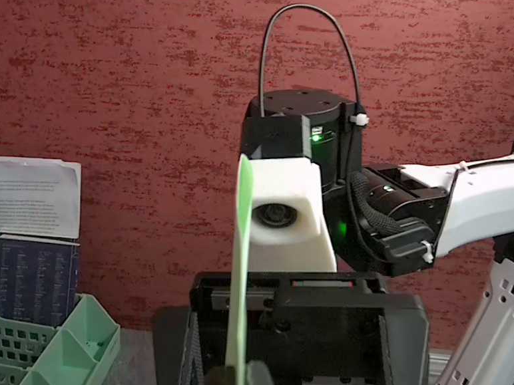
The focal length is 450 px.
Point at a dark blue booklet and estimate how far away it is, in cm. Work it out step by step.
Pixel: (35, 268)
Endpoints: (31, 321), (39, 237)
Apparent span = √((39 - 31)² + (321 - 237)²) = 84 px
Physical span ≈ 12.8 cm
Depth = focal length × physical span / apparent span = 450 × 12.8 / 84 = 68.6 cm
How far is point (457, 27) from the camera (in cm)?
68.6
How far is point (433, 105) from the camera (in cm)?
71.7
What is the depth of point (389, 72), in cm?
70.8
